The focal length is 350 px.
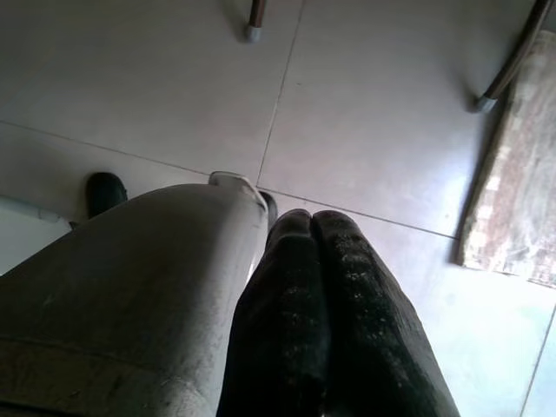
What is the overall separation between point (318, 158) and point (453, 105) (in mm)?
257

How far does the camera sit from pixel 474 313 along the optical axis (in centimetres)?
65.7

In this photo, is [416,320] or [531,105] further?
[531,105]

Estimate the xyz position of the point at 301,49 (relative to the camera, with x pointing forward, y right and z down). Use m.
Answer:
(0.603, 0.036, -0.266)

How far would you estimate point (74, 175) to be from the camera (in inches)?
24.68

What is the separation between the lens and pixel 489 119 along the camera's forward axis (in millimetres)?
626

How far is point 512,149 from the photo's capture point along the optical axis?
0.62 m

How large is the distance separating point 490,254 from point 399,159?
0.24 m

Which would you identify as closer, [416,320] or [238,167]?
[416,320]

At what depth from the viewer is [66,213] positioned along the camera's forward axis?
632mm

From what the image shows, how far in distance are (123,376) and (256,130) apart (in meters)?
0.56

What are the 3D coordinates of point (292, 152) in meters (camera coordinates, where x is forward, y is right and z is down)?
(0.620, 0.022, -0.090)

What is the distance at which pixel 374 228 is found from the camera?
0.64 metres

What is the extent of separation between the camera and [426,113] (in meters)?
0.62

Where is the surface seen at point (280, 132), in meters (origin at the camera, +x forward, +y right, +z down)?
(0.617, 0.000, -0.125)

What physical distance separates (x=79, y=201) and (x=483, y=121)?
73.9 cm

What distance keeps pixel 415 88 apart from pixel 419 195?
0.620 feet

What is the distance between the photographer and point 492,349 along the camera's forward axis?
0.66 metres

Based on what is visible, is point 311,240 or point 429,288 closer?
point 311,240

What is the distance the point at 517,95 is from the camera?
60.1 cm

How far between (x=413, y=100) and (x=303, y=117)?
19.6cm
